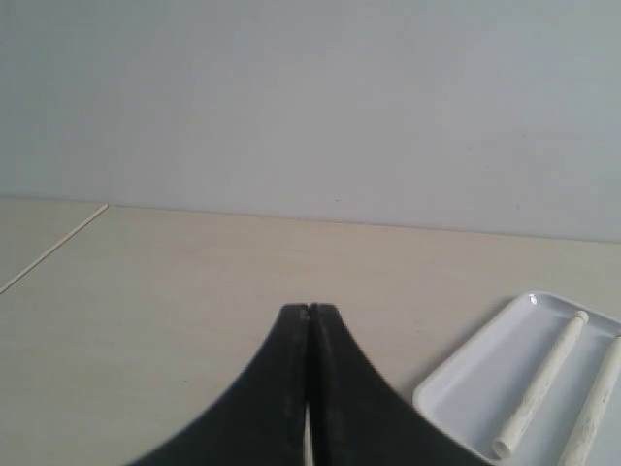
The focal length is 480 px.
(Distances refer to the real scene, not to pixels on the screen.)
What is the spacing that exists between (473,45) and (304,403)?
0.552 m

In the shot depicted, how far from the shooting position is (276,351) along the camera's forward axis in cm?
9.1

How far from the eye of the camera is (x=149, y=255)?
58.8cm

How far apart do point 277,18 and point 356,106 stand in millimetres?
140

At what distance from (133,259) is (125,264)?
0.012 metres

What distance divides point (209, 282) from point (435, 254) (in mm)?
284

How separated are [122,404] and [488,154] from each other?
0.494 m

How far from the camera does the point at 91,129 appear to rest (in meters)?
0.660

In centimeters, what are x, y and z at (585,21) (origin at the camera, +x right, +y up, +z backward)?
(30.0, 20.6, -52.3)

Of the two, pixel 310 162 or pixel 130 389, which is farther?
pixel 310 162

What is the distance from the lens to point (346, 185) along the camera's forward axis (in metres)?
0.657

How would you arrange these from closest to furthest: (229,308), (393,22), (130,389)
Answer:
(130,389), (229,308), (393,22)

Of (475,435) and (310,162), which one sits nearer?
(475,435)

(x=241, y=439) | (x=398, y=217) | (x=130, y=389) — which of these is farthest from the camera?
(x=398, y=217)

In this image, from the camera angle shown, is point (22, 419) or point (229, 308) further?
point (229, 308)

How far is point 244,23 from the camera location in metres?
0.565

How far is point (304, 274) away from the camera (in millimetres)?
557

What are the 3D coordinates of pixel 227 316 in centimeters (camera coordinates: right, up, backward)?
(-8.1, -10.5, -47.6)

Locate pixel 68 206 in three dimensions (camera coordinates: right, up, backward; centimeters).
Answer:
(-35.8, 0.8, -71.7)

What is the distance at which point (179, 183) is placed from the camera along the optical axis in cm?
68.7

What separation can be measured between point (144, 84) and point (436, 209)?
1.380 ft

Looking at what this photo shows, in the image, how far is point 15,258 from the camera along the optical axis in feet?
1.876

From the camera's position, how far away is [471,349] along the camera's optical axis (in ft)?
1.423
